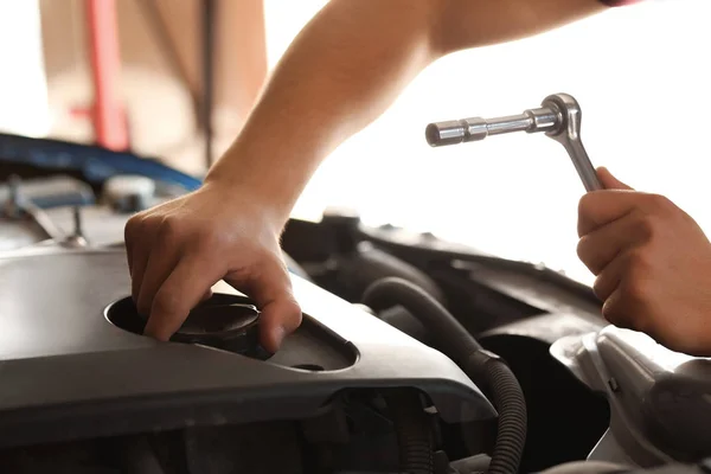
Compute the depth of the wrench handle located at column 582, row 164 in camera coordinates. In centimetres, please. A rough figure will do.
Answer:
99 cm
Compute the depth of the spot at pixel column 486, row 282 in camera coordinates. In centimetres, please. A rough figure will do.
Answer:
122 cm
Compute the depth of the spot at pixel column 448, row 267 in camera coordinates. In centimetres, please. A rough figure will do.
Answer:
129 cm
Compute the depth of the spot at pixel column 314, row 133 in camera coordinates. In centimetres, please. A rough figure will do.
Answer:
106 cm
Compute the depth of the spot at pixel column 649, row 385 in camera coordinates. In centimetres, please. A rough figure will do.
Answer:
89 cm
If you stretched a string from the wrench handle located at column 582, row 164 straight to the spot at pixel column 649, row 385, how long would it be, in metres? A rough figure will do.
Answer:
0.21 m
